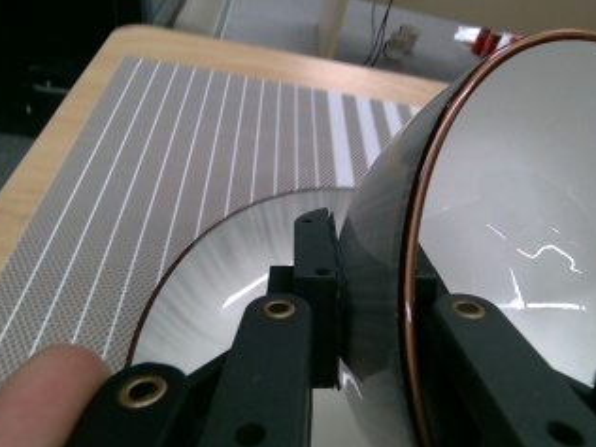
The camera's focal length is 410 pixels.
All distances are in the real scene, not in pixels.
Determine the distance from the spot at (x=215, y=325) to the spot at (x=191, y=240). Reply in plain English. The direct distance between the spot at (x=215, y=325) and the spot at (x=191, y=240) works out to 5.4 centimeters.
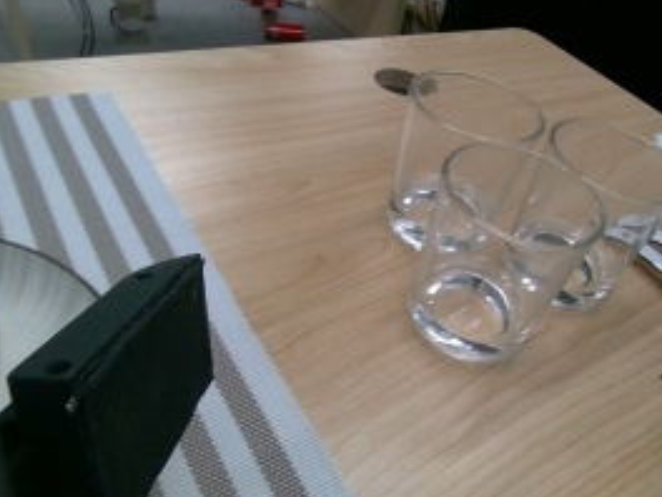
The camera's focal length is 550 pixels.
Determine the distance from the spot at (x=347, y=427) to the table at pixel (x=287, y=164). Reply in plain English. The direct distance between the spot at (x=347, y=427) and the table at pixel (x=287, y=164) works out to 18.7 centimeters.
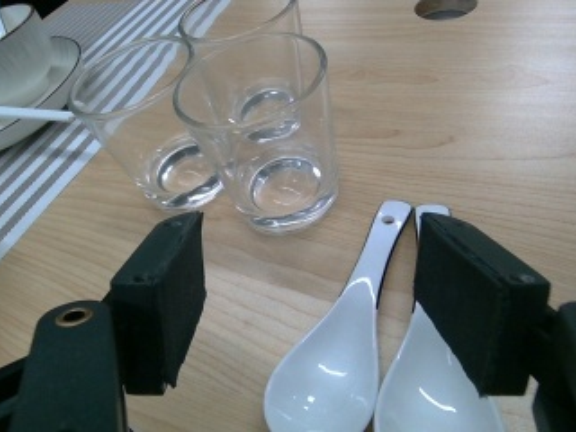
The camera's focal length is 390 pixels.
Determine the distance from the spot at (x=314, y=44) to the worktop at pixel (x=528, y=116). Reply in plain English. The direct distance between the spot at (x=314, y=44) and the worktop at pixel (x=528, y=116) works out to 14.7 centimeters.
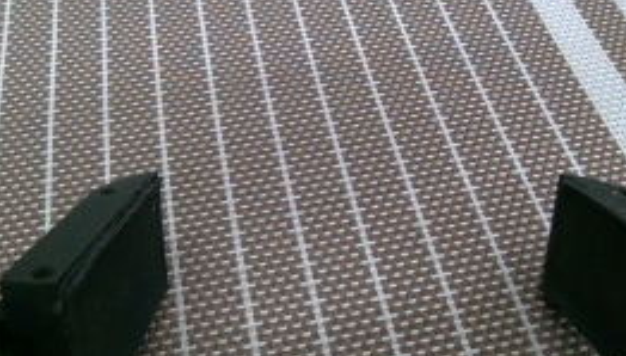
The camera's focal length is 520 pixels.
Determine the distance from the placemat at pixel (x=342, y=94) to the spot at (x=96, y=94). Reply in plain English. The direct distance between the placemat at pixel (x=342, y=94) and the spot at (x=96, y=94) works out to 5.9 centimeters.
